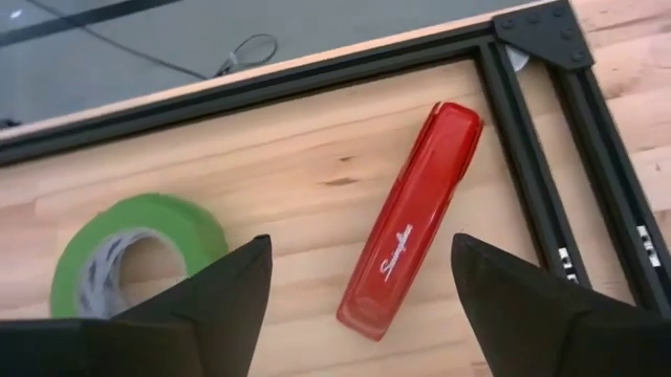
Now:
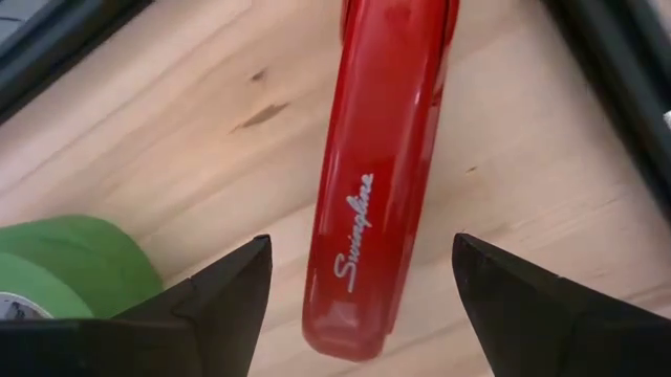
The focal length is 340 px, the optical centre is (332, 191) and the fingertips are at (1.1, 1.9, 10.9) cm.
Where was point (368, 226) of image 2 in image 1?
[403, 250]
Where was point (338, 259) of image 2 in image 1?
[384, 262]
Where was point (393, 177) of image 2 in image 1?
[423, 231]
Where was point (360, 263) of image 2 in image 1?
[394, 268]
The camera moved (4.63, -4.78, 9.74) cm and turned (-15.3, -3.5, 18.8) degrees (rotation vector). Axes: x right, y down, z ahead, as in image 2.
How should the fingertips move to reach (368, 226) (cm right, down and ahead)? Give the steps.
In image 1: (403, 250)
Lens distortion: small
Without the rotation = (403, 250) rotated by (15.3, 3.5, -18.8) degrees = (425, 130)
Disparity in y = 130 − 226 = -96 px
Pixels from centre = 130 − 191 = -61 px
Depth = (focal length × move down − pixels from centre × move ahead) ÷ disparity = (340 × (-4.78) − (-61) × 9.74) ÷ (-96) = (-1625.2 − (-594.14)) ÷ (-96) = -1031.06 ÷ (-96) = 10.7 cm
Right of the camera = (x − centre x) × depth ÷ focal length = (368 − 332) × 10.7 ÷ 340 = 1.1 cm
Down from the camera = (y − centre y) × depth ÷ focal length = (226 − 191) × 10.7 ÷ 340 = 1.1 cm
From the fingertips = (right, down, depth) − fingertips = (1.1, 1.1, 10.7) − (1.1, 1.9, 10.9) = (0.0, -0.8, -0.2) cm
Between the fingers? yes
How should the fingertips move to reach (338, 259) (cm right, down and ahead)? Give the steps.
In image 1: (384, 262)
Lens distortion: small
Without the rotation = (384, 262) rotated by (15.3, 3.5, -18.8) degrees = (410, 148)
Disparity in y = 148 − 259 = -111 px
Pixels from centre = 148 − 191 = -43 px
Depth = (focal length × move down − pixels from centre × move ahead) ÷ disparity = (340 × (-4.78) − (-43) × 9.74) ÷ (-111) = (-1625.2 − (-418.82)) ÷ (-111) = -1206.38 ÷ (-111) = 10.9 cm
Right of the camera = (x − centre x) × depth ÷ focal length = (338 − 332) × 10.9 ÷ 340 = 0.2 cm
Down from the camera = (y − centre y) × depth ÷ focal length = (259 − 191) × 10.9 ÷ 340 = 2.2 cm
From the fingertips = (right, down, depth) − fingertips = (0.2, 2.2, 10.9) − (1.1, 1.9, 10.9) = (-0.9, 0.3, 0.0) cm
Between the fingers? yes
